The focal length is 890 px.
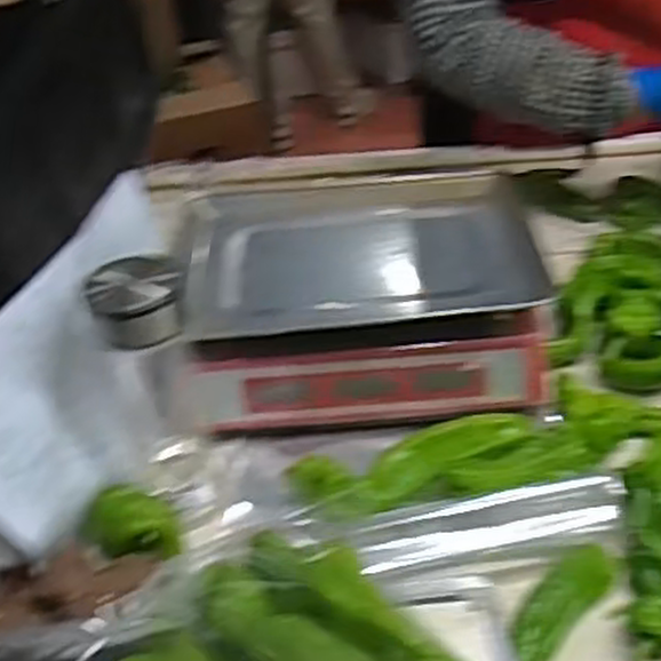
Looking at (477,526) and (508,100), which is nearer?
(477,526)

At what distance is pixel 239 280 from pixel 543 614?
0.40m

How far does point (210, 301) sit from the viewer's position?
0.80 m

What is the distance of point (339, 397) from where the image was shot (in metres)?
0.78

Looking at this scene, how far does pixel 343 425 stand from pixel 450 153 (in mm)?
507

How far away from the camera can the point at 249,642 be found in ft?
1.42

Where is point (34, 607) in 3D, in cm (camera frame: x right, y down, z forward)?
(-19.5, 18.3, 60.1)

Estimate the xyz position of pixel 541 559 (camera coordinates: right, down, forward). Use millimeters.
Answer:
(148, 161, 626)

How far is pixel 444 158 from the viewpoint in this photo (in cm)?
116.5

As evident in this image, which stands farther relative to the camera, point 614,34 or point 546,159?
point 546,159

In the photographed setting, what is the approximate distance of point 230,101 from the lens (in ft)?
7.77

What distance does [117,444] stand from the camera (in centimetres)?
69.7

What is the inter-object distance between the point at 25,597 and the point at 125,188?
331 mm

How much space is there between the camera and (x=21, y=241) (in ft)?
2.73

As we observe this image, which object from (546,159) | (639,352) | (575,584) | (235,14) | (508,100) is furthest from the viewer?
(235,14)

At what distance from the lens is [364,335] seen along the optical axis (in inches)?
30.42

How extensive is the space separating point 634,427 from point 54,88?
0.61m

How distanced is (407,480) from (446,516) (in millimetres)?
49

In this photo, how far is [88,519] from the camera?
68.6 cm

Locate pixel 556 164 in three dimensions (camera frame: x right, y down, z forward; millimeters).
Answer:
(282, -208, 1099)

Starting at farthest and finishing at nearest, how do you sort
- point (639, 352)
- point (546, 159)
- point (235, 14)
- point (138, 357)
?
point (235, 14)
point (546, 159)
point (639, 352)
point (138, 357)

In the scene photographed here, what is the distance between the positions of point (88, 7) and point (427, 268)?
0.43 m

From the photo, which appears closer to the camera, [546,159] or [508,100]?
[508,100]
